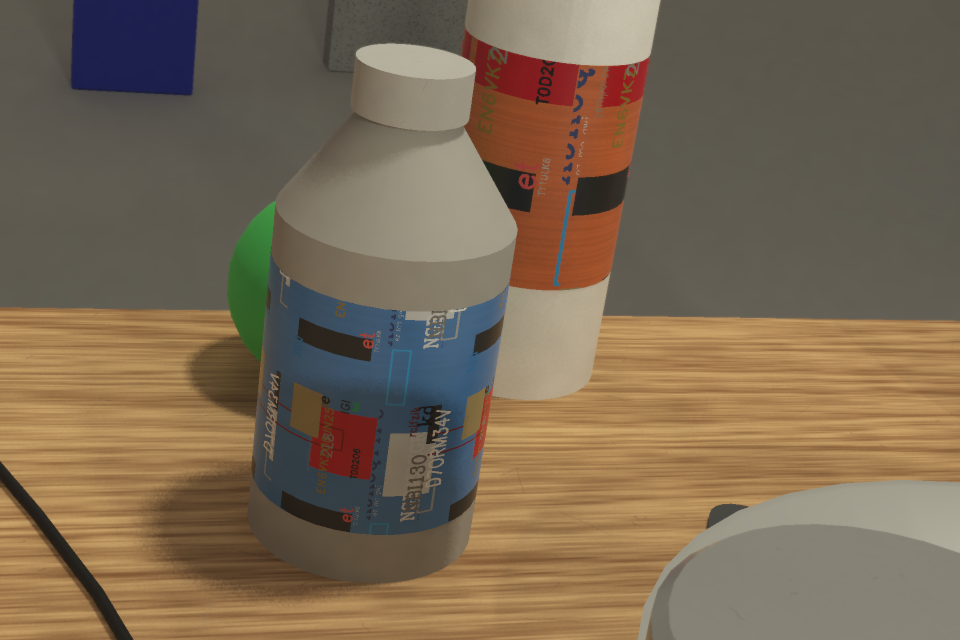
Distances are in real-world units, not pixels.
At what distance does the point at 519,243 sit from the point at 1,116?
92.69 inches

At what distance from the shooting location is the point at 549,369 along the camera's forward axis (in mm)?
532

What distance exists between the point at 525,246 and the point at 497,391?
5.2cm

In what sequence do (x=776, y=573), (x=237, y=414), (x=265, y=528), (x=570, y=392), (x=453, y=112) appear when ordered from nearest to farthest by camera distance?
(x=776, y=573) → (x=453, y=112) → (x=265, y=528) → (x=237, y=414) → (x=570, y=392)

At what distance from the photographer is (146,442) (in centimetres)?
47.5

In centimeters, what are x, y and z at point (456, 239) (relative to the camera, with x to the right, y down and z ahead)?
(-0.6, -2.0, 39.2)

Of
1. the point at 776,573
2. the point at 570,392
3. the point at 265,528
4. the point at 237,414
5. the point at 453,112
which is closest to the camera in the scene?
the point at 776,573

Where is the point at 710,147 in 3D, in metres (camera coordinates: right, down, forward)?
(0.443, -0.331, 3.091)

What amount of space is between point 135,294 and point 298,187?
1774 millimetres

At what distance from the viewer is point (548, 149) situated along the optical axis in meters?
0.498

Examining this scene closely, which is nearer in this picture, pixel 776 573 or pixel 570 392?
pixel 776 573

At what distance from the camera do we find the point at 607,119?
0.500m

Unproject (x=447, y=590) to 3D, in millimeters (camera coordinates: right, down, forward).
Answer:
(-9, 72, 426)

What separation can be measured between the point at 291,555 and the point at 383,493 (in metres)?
0.033

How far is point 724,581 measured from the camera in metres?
0.224

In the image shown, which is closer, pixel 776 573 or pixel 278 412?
pixel 776 573

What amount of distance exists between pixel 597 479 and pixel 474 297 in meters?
0.113

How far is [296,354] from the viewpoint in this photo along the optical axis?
0.405 metres

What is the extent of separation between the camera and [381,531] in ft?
1.372

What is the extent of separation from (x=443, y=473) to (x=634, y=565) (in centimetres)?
6.8

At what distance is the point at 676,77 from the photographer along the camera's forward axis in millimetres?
3536

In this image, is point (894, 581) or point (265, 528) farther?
point (265, 528)

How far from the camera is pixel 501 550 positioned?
44.8cm
